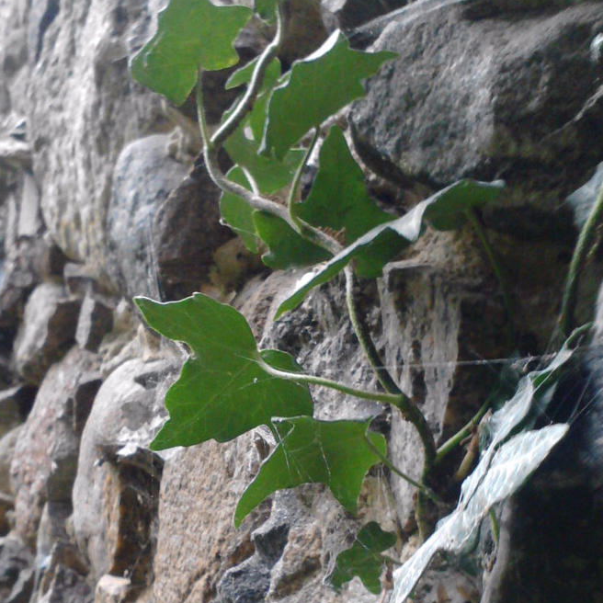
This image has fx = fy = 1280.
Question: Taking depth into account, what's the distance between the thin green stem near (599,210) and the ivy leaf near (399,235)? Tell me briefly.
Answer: About 6.2 centimetres apart.

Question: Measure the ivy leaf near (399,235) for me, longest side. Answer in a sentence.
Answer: It comes to about 8.3 centimetres.

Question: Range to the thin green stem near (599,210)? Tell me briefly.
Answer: Roughly 38.1 centimetres from the viewpoint.

